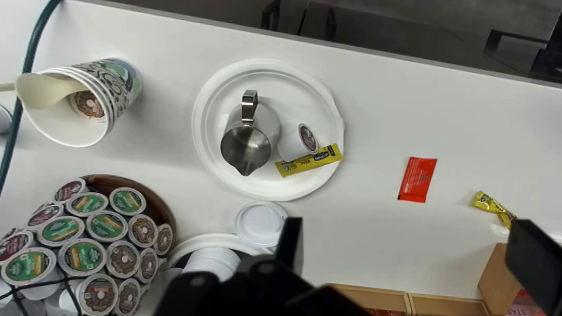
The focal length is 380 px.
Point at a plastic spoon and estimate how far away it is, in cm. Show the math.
Location: (42, 90)
Edge pixels: (47, 106), (52, 77)
Size in the image = √((52 − 47)² + (106 − 77)²) = 29 px
Physical size ≈ 3.2 cm
Distance from the camera = focal length × physical size / size in the image = 380 × 3.2 / 29 = 41.9 cm
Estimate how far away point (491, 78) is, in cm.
54.9
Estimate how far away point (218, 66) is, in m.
0.528
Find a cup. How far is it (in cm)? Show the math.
Location: (299, 144)
Edge pixels: (278, 153), (313, 135)
Size in the image = √((313 − 278)² + (153 − 135)²) = 39 px
Physical size ≈ 5.7 cm
Distance from the camera = focal length × physical size / size in the image = 380 × 5.7 / 39 = 55.5 cm
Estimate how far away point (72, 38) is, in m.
0.506
